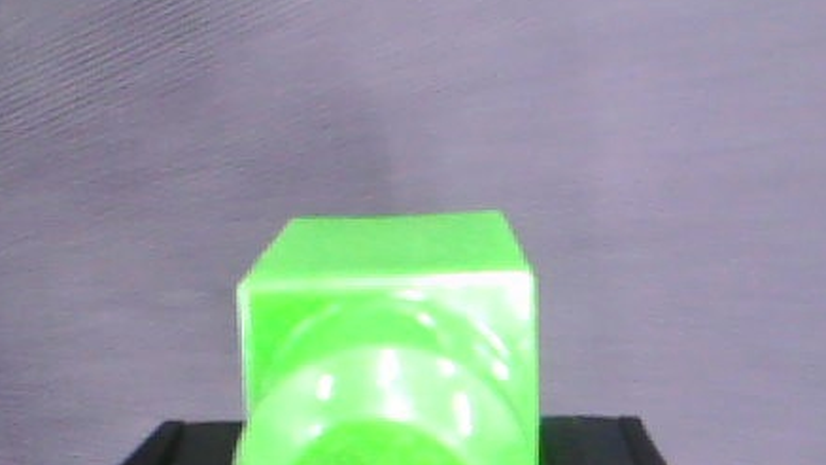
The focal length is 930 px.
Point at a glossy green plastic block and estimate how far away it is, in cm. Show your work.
Location: (388, 458)
Endpoints: (235, 462), (535, 462)
Apparent span = 535 - 235 = 300 px
True span: about 2.9 cm
Depth = focal length * true span / apparent span = 930 * 2.9 / 300 = 9.0 cm
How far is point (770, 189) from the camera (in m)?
0.188
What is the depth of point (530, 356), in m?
0.095
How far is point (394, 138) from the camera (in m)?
0.187
